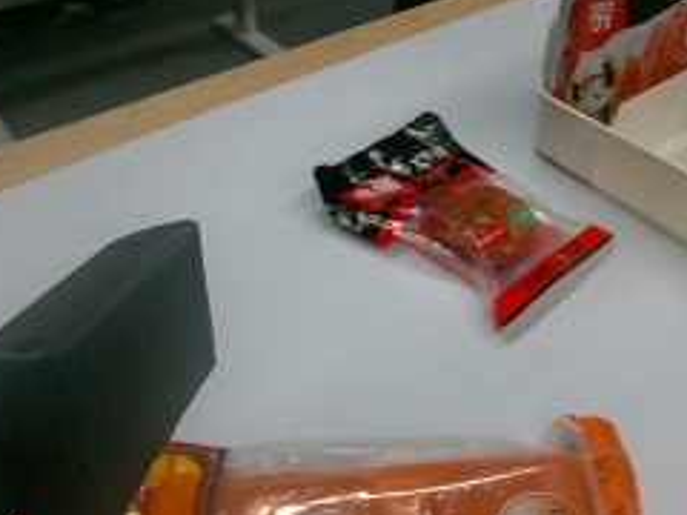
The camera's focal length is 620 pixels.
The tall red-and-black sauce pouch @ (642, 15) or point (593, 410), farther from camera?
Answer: The tall red-and-black sauce pouch @ (642, 15)
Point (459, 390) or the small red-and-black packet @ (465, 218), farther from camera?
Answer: The small red-and-black packet @ (465, 218)
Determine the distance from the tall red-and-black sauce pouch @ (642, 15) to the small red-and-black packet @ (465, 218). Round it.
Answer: Around 17 centimetres
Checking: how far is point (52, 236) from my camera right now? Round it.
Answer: Around 37 centimetres
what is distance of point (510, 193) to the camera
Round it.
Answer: Around 37 centimetres
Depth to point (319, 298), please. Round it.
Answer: Around 33 centimetres
